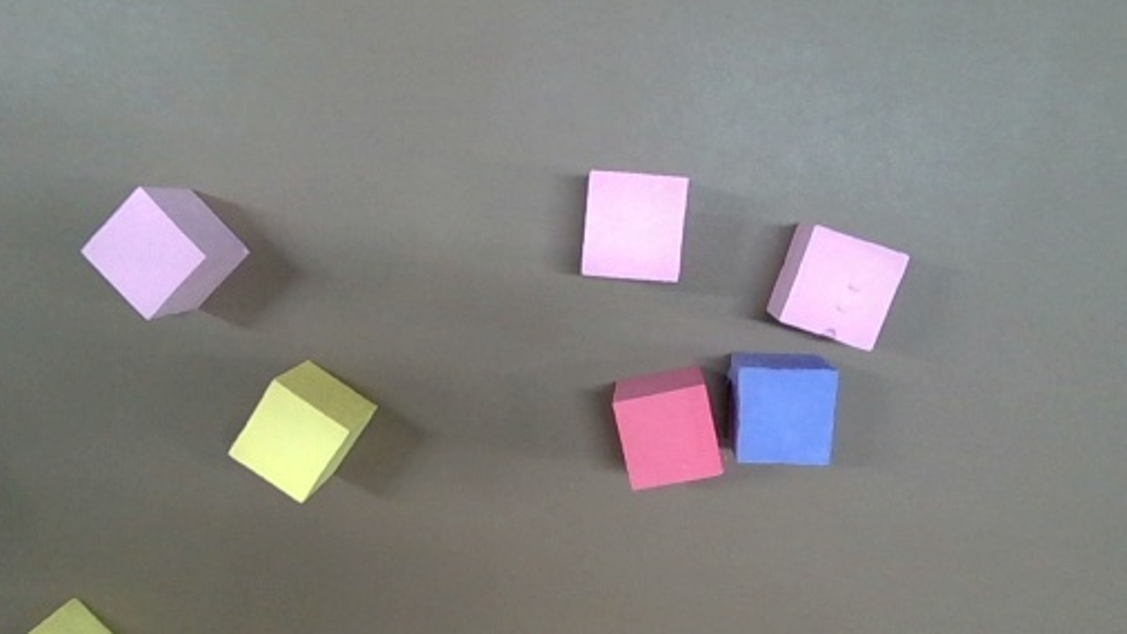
<question>If this photo were rotated 90 degrees counterclockwise, would the pink block at (839, 279) end up below or above the pink cube at (661, 410)?</question>
<answer>Above</answer>
<question>Which direction, left or right in the image, do you nudge the yellow block at (305, 423) to move it nearer the pink cube at (661, 410)?</question>
<answer>Right</answer>
<question>To line the pink block at (839, 279) up vertically with the yellow block at (305, 423) in the picture, must the pink block at (839, 279) slide to the left?</question>
<answer>Yes</answer>
